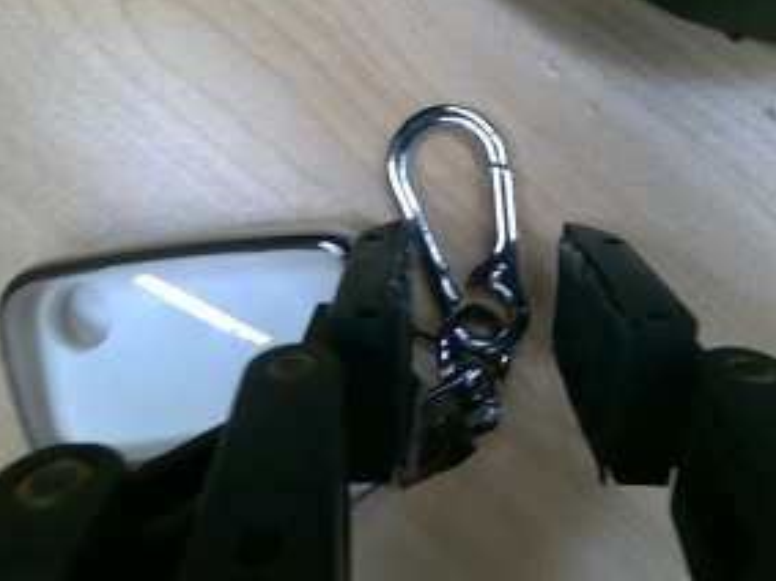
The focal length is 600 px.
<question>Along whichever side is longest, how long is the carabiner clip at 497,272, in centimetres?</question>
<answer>Around 4.8 centimeters.</answer>
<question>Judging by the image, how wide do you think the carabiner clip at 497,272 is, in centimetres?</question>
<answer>Around 1.8 centimeters.</answer>
